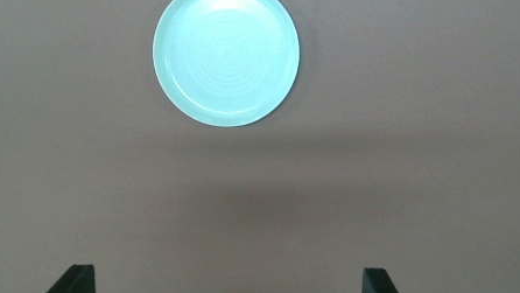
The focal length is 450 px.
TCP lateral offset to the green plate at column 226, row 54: 0.032 m to the left
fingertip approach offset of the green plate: 0.428 m
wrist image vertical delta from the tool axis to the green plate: 0.092 m up
